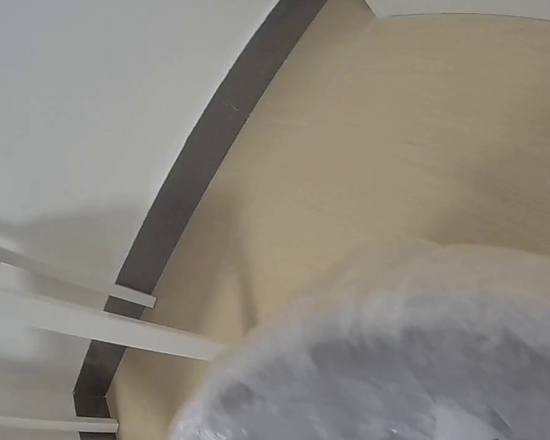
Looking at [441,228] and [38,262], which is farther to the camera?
[38,262]

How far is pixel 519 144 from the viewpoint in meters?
0.305

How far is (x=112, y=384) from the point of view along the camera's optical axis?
0.686 meters

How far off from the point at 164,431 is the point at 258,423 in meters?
0.499

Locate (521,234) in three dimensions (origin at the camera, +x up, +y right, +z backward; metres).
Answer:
(0.001, 0.238, -0.268)

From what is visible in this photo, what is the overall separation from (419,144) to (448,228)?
0.410 ft

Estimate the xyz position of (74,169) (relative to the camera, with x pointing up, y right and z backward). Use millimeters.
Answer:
(116, -378, -557)

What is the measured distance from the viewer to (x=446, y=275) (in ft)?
0.250

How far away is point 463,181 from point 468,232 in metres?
0.062

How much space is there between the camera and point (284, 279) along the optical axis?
440 mm

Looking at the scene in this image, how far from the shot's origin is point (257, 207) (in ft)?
1.830

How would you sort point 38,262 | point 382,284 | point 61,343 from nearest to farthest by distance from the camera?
point 382,284
point 38,262
point 61,343

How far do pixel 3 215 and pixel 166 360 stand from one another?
0.432 meters

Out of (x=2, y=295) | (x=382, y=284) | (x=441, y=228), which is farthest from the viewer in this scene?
(x=441, y=228)

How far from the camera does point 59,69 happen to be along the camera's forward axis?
0.492 m

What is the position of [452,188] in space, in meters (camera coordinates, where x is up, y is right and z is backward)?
(0.043, 0.196, -0.338)

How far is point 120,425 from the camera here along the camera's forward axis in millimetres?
581

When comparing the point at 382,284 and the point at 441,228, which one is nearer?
the point at 382,284

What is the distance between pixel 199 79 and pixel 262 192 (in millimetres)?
294

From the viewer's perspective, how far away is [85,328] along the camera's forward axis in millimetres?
259

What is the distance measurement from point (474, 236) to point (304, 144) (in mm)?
322

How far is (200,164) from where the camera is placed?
0.707 metres
